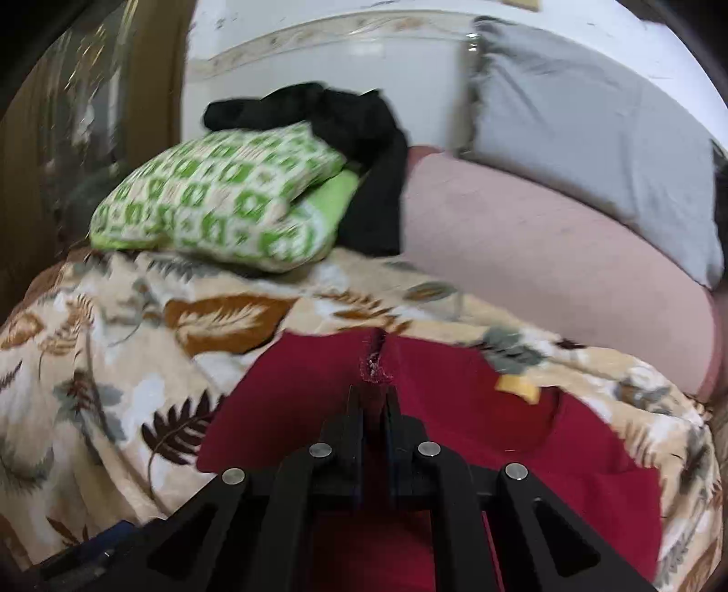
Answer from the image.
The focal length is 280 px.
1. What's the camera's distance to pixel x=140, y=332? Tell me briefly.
It's roughly 25.2 centimetres from the lens.
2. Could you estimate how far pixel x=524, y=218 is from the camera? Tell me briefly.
30.8 centimetres or so.
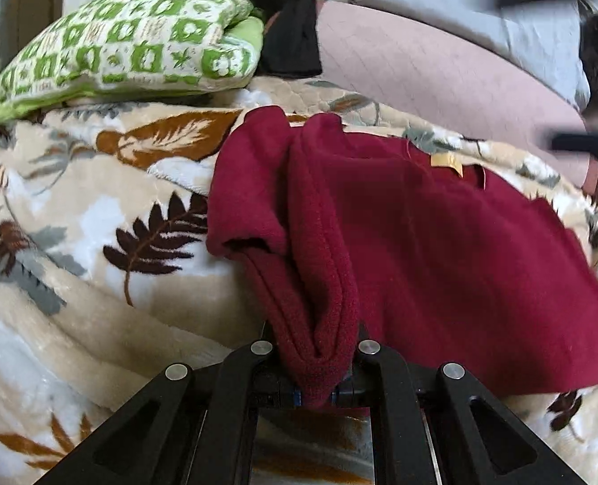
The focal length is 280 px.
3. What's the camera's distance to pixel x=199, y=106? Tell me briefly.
It's roughly 32.2 centimetres from the lens.
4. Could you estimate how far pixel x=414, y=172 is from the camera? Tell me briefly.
21.4 centimetres or so.
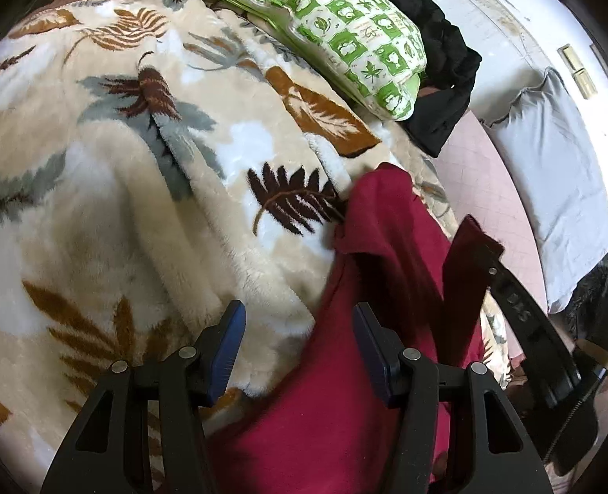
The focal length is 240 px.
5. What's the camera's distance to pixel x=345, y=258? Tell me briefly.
It's roughly 18.4 centimetres from the lens.
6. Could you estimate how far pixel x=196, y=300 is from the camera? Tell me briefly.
10.1 centimetres or so.
